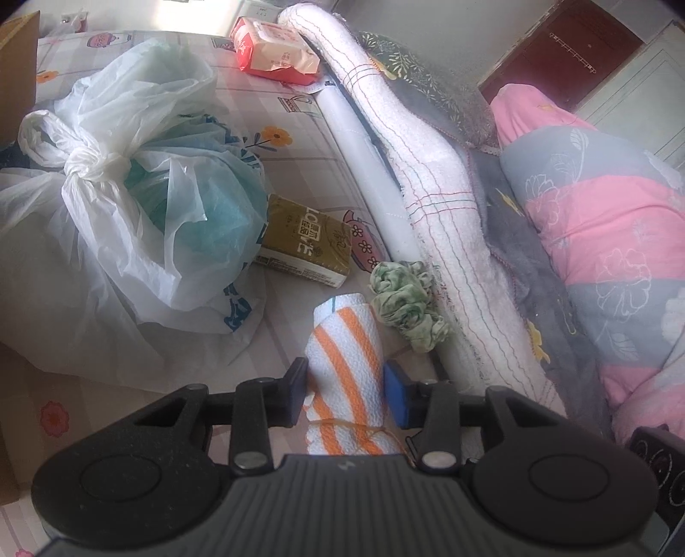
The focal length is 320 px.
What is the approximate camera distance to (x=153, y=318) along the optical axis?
5.13 inches

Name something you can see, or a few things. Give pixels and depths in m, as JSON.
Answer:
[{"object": "gold tissue pack", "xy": [306, 247], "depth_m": 0.229}, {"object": "knotted white plastic bag", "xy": [141, 206], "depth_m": 0.125}, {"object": "white blanket roll", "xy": [433, 206], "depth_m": 0.321}]

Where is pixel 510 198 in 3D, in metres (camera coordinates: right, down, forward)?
(0.324, -0.186, 0.554)

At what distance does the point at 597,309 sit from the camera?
394 millimetres

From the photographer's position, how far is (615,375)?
37.5 centimetres

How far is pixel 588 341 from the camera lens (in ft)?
1.344

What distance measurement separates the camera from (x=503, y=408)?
79mm

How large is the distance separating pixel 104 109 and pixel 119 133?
0.018 m

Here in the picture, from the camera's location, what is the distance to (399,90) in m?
0.373

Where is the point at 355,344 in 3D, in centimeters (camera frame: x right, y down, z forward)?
(0.4, 2.3, 14.5)

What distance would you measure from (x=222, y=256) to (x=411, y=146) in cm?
29.1

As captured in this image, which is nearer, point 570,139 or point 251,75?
point 251,75

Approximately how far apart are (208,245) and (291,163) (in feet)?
0.658

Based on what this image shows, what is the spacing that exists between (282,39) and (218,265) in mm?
421

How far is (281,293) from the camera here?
234mm

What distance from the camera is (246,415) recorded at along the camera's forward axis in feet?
0.255

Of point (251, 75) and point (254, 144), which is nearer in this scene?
point (254, 144)

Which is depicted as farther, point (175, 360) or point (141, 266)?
point (175, 360)
